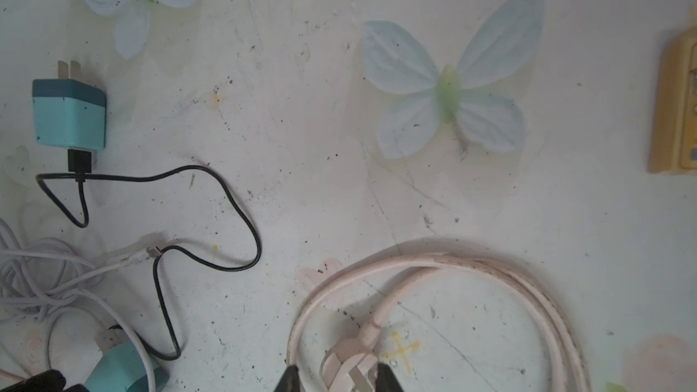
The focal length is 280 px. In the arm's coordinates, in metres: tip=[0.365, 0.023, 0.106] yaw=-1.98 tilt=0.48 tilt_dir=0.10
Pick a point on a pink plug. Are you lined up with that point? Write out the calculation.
Pink plug: at (345, 368)
Going straight down, the gripper lands at: (369, 294)
Gap right in the picture: about -0.010 m
Gap up in the picture: about -0.033 m
Picture right, in the arm's axes = (cos(yaw), sin(yaw)) = (cos(-1.98), sin(-1.98)) = (-0.398, -0.917)
Picture up, in the arm's axes = (-sin(yaw), cos(yaw)) = (0.917, -0.398)
Move = gap right * picture right + gap up * picture up = -0.010 * (-0.398, -0.917) + (-0.033) * (0.917, -0.398) = (-0.026, 0.022) m
Target = tip + move = (0.365, 0.023) + (-0.026, 0.022) = (0.339, 0.045) m
Length of the move = sqrt((-0.026)^2 + 0.022^2) = 0.034 m
Lined up (within 0.02 m)? 0.034 >= 0.02, so no
